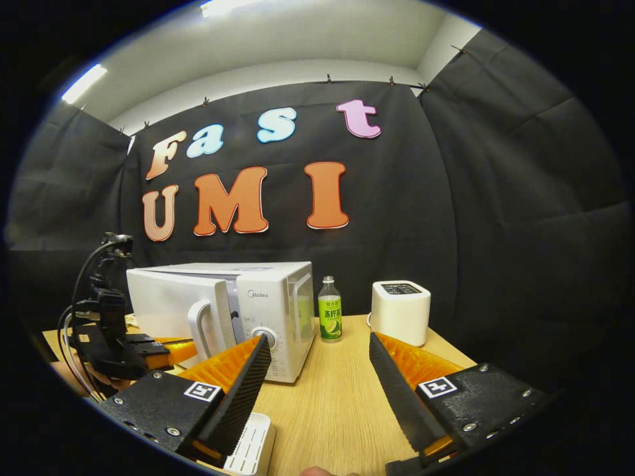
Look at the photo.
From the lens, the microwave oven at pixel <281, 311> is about 30cm away.
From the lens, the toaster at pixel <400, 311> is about 40cm away.
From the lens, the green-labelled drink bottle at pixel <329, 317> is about 51cm away.
